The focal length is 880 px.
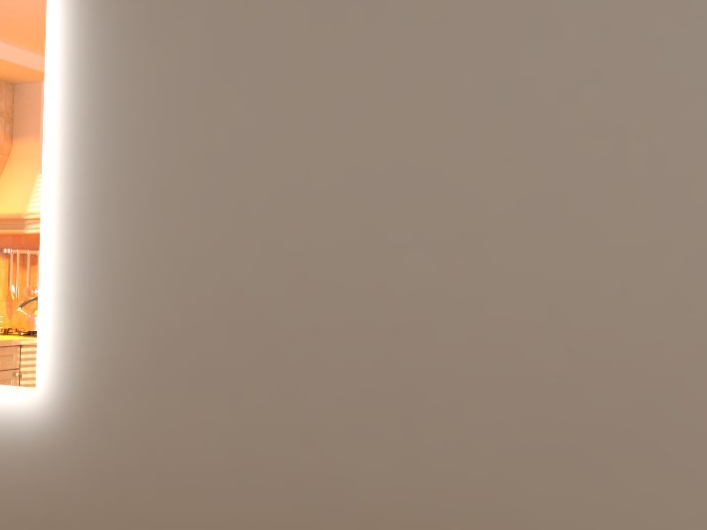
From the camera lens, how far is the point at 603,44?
214cm

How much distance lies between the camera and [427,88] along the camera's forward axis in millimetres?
2308

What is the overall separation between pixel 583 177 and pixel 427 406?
693mm

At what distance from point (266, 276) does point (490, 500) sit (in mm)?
843

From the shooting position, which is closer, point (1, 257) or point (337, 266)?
point (337, 266)

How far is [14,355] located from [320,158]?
12.2ft

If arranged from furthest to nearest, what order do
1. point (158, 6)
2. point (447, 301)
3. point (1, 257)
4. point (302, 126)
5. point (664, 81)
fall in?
point (1, 257)
point (158, 6)
point (302, 126)
point (447, 301)
point (664, 81)

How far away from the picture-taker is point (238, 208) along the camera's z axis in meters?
2.52

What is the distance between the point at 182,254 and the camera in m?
2.59

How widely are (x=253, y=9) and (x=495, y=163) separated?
2.80ft

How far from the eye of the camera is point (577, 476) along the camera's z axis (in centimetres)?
214

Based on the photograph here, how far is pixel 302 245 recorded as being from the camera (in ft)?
7.99

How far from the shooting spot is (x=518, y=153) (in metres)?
2.21

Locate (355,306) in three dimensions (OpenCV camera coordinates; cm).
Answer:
(0, 11, 237)

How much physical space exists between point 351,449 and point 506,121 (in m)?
0.95

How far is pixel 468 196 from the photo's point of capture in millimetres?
2257

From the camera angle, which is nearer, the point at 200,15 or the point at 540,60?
the point at 540,60

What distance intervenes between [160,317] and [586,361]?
123cm

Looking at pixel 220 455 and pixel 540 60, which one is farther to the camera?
pixel 220 455

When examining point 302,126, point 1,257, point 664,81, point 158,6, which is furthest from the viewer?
point 1,257

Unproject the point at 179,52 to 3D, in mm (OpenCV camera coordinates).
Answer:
(-522, -639, 2613)

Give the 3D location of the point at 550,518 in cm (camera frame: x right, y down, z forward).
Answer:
(47, 61, 216)

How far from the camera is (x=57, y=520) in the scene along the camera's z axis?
275cm
